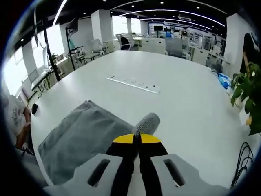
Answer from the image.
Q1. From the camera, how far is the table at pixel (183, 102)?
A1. about 283 millimetres

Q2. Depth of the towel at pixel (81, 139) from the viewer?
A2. about 195 millimetres

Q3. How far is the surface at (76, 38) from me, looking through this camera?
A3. about 2755 millimetres

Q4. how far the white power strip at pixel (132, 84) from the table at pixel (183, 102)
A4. about 231 millimetres

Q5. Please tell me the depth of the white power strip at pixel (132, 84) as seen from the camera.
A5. about 387 millimetres

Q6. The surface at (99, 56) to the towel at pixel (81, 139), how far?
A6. about 3365 millimetres

